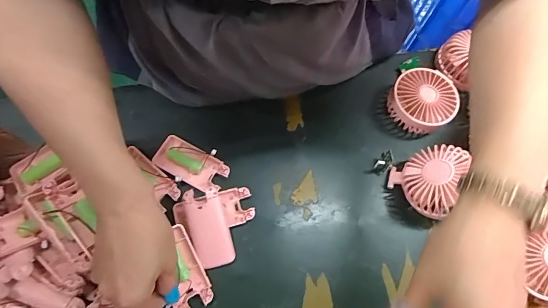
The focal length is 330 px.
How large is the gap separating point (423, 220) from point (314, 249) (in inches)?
5.94

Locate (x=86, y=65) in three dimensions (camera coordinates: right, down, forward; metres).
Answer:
(-0.151, -0.071, 0.263)

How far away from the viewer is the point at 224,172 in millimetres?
420

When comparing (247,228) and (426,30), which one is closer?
(247,228)

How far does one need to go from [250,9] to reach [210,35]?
0.041 meters

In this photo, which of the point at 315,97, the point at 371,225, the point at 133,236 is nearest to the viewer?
the point at 133,236

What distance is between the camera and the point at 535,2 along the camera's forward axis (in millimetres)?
220

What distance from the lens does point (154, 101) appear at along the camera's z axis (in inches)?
17.10

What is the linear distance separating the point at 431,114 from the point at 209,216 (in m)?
0.315

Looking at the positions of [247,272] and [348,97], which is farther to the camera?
[348,97]

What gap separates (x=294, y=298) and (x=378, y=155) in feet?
0.720

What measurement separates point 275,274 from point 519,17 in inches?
13.34

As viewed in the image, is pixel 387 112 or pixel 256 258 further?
pixel 387 112

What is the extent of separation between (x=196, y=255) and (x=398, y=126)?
0.324 m

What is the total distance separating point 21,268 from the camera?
0.316 meters

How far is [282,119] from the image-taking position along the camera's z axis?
1.515 feet

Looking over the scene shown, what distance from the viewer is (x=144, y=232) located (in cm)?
28.0

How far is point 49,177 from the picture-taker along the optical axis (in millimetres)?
362

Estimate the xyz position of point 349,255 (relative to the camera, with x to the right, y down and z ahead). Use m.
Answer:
(0.095, 0.127, 0.407)

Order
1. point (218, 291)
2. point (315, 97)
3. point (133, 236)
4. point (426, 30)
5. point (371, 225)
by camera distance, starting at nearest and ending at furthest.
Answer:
point (133, 236) < point (218, 291) < point (371, 225) < point (315, 97) < point (426, 30)

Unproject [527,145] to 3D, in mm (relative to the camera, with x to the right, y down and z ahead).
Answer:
(166, -5, 212)

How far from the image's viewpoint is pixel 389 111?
0.462 m

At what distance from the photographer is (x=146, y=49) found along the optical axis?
13.14 inches
